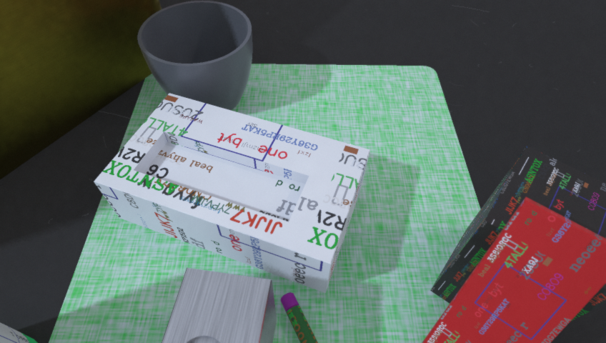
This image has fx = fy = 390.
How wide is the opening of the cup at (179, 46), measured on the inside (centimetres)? 9.0
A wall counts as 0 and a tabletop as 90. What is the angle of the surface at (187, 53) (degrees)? 16
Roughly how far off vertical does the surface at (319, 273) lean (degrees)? 0
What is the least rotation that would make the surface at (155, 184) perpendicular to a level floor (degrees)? 90
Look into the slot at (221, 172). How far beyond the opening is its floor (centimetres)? 1.1
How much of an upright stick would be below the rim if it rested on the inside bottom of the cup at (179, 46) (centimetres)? 7.1
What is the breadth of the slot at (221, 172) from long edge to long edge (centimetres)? 3.9
